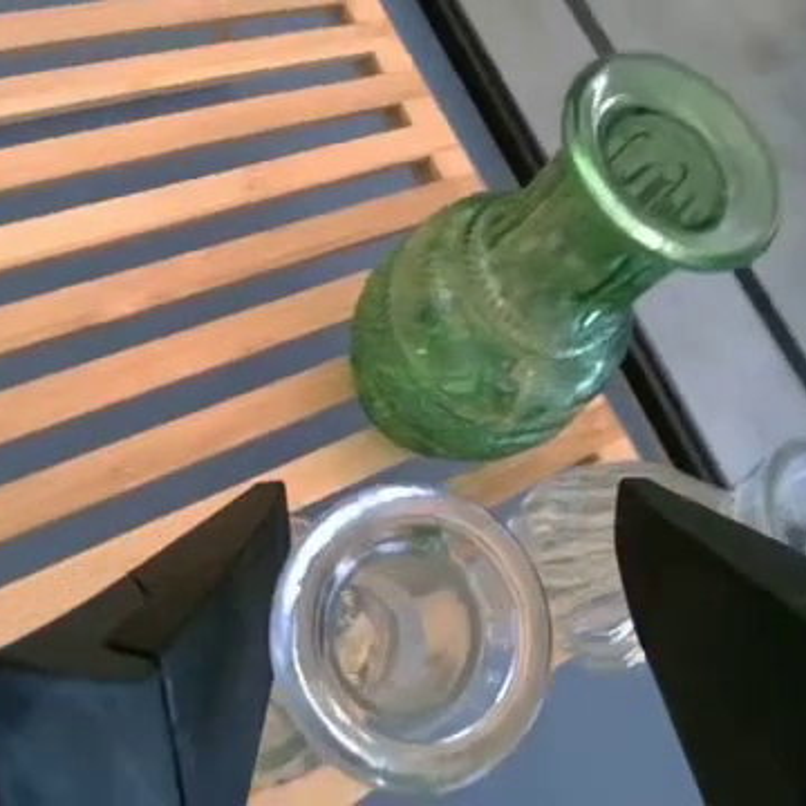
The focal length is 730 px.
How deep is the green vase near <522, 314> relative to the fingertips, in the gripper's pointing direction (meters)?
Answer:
Close to 0.076 m.
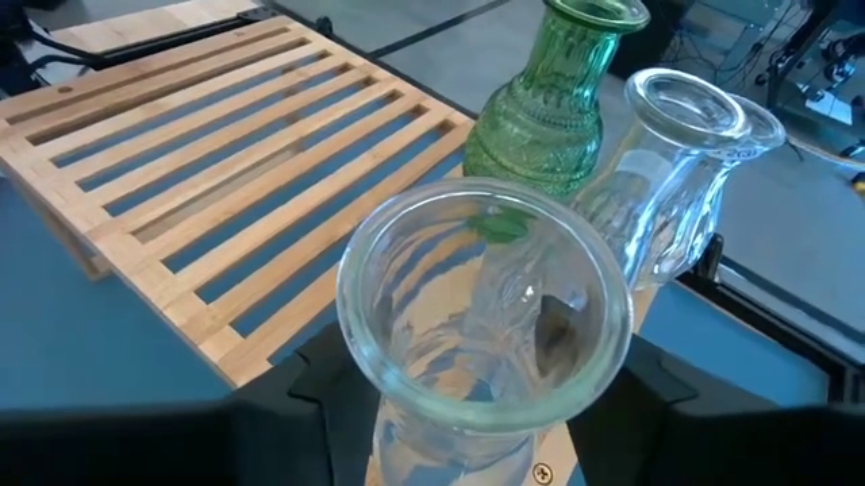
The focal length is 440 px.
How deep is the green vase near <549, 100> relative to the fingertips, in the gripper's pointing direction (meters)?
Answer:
Close to 0.128 m.
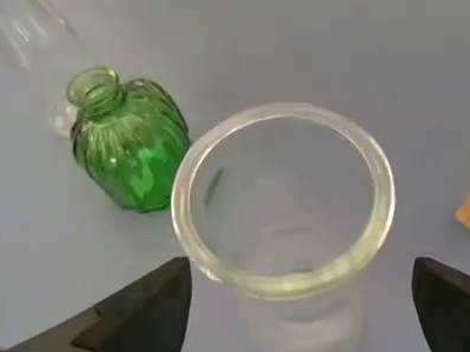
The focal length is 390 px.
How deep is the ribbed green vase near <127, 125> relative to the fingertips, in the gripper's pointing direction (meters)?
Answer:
Close to 0.112 m.
